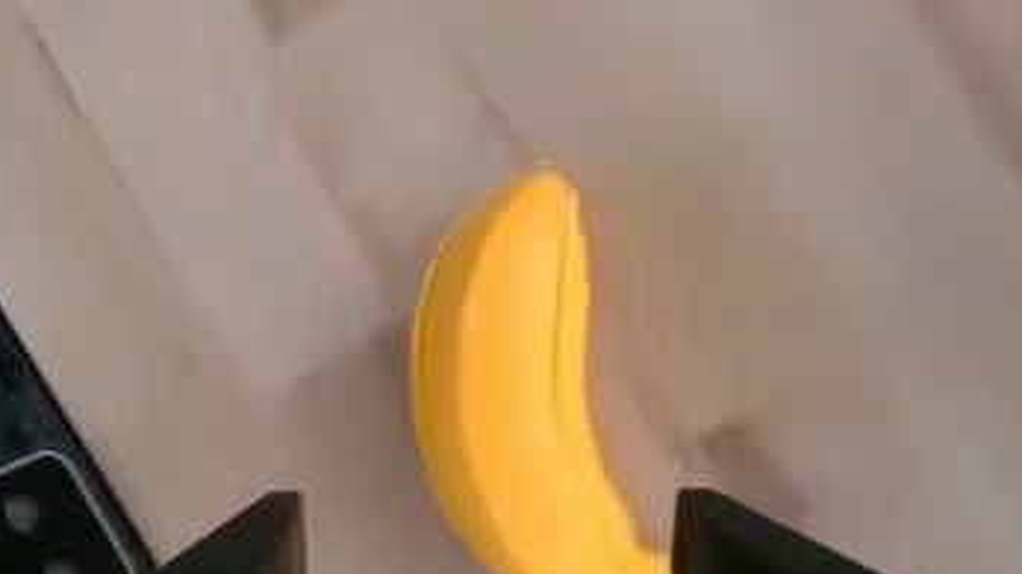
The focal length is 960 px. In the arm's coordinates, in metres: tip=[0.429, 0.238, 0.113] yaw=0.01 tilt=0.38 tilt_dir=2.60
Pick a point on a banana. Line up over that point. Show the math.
Banana: at (525, 395)
Spot straight below the gripper: (619, 370)
Error right in the image ≈ -0.015 m
Error up in the image ≈ -0.001 m
Image right, in the arm's axes = (cos(yaw), sin(yaw)) = (cos(0.01), sin(0.01)) = (1.000, 0.010)
Image up, in the arm's axes = (-sin(yaw), cos(yaw)) = (-0.010, 1.000)
Move = error right × image right + error up × image up = -0.015 × (1.000, 0.010) + (-0.001) × (-0.010, 1.000) = (-0.015, -0.001) m
Target = tip + move = (0.429, 0.238) + (-0.015, -0.001) = (0.414, 0.237) m
Distance to move = √((-0.015)² + (-0.001)²) = 0.015 m
Lined up already (within 0.02 m)? 0.015 < 0.02, so yes
